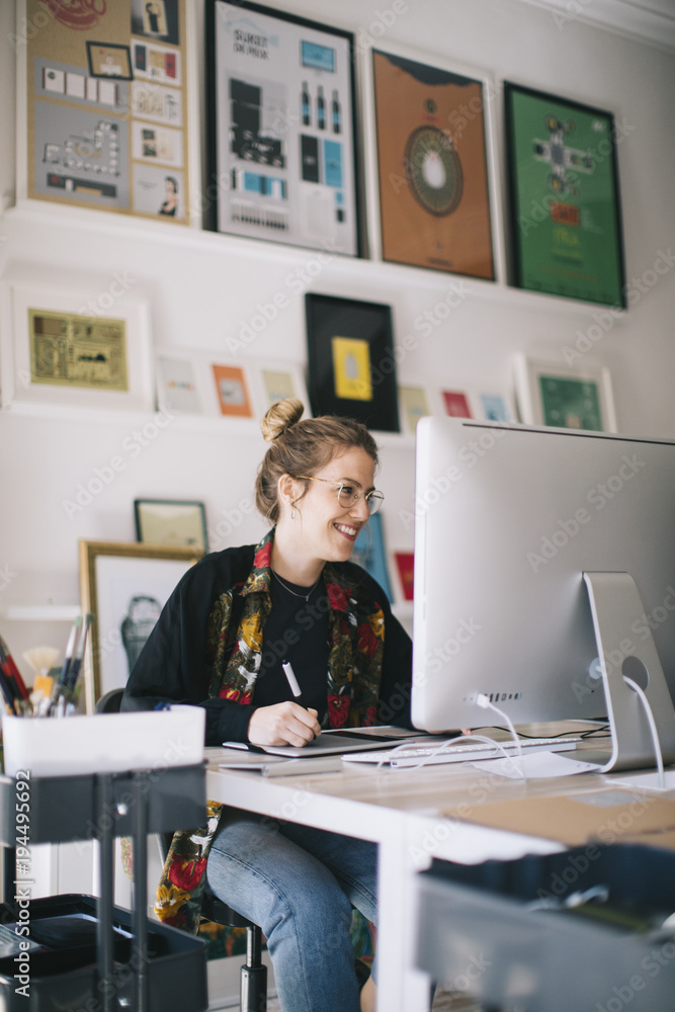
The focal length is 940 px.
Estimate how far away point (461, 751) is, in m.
1.38
